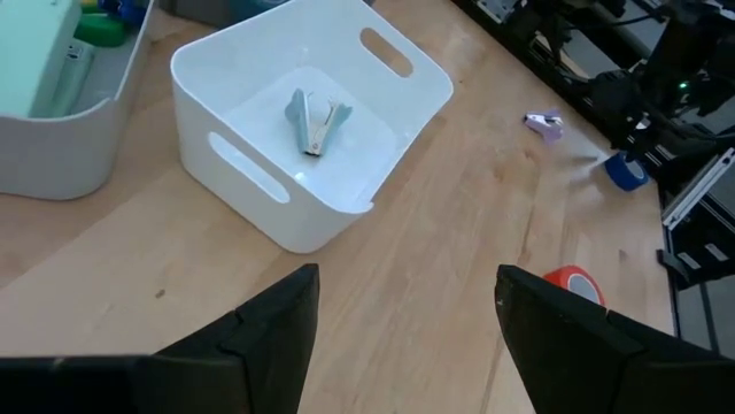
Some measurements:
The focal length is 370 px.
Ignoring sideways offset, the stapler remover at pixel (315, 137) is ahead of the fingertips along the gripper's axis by 21cm.
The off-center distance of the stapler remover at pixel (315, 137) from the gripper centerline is 6cm left.
